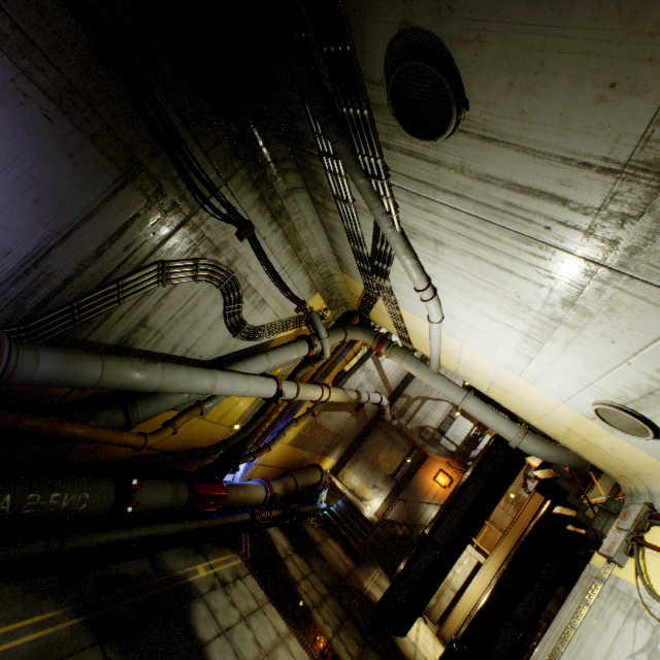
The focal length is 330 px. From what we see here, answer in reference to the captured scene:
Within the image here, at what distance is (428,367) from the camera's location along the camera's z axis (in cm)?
953

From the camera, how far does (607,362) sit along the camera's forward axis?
4324mm

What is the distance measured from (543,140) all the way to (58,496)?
7.48 m

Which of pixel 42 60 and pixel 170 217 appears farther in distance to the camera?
pixel 170 217

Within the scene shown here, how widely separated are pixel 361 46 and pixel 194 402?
7.37 metres

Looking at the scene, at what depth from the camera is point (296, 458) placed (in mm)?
14844

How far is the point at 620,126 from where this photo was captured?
2.29m

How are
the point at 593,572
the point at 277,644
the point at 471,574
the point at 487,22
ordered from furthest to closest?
the point at 471,574
the point at 277,644
the point at 593,572
the point at 487,22

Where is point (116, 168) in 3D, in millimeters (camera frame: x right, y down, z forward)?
(-2801, -2113, 4320)

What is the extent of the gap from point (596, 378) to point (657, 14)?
437cm

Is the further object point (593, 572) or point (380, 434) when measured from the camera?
point (380, 434)

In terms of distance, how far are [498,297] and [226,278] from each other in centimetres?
484

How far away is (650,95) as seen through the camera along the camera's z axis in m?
2.07

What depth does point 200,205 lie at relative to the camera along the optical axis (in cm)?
538

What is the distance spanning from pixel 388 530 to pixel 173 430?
1608 cm

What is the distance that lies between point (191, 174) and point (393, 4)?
3.56 metres

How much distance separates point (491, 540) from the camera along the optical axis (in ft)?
55.1

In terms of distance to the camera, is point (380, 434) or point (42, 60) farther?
point (380, 434)

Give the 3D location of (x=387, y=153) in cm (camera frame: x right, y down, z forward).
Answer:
(71, -218, 407)

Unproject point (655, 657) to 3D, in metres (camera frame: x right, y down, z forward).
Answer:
(4.01, 4.03, 4.07)

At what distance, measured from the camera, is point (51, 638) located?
4078mm

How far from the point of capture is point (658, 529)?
5.52 meters

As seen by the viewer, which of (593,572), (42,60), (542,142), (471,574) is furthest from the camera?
(471,574)
